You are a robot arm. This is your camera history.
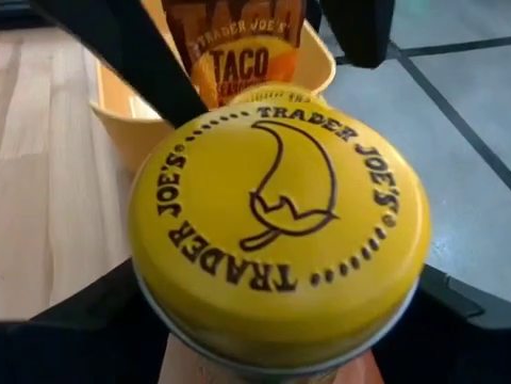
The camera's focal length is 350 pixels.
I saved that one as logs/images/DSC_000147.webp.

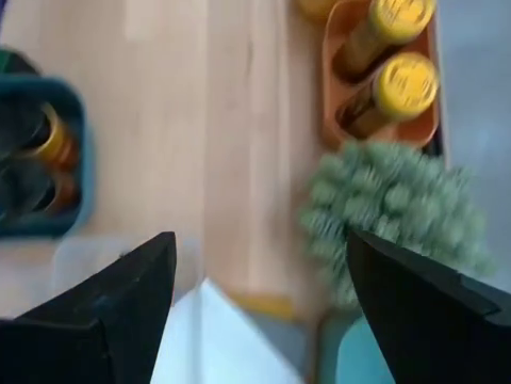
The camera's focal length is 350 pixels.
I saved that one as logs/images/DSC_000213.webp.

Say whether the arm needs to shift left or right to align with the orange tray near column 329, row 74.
Right
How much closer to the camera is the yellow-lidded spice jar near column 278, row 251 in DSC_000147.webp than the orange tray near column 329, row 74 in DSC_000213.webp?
30.8cm
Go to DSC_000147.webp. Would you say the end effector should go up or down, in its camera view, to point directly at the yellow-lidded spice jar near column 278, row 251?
Up
